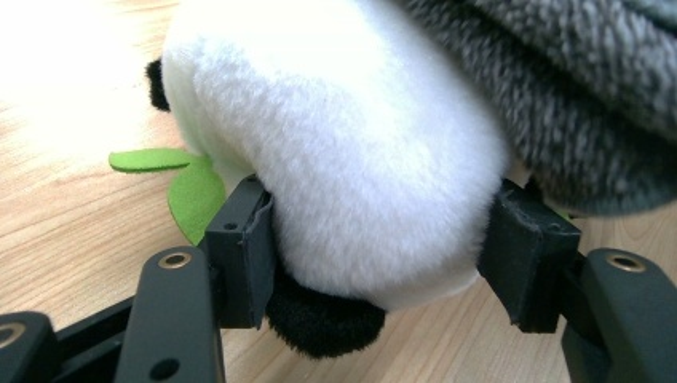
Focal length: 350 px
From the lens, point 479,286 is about 16.6 centimetres away.
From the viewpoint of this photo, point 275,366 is 12.4 centimetres away.
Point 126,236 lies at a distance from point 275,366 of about 7.9 centimetres.
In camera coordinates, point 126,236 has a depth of 14.0 centimetres.
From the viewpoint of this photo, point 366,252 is 9.6 centimetres away.
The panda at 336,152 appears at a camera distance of 9.5 centimetres.
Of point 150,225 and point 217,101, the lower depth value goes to point 217,101.
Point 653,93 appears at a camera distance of 7.1 centimetres.
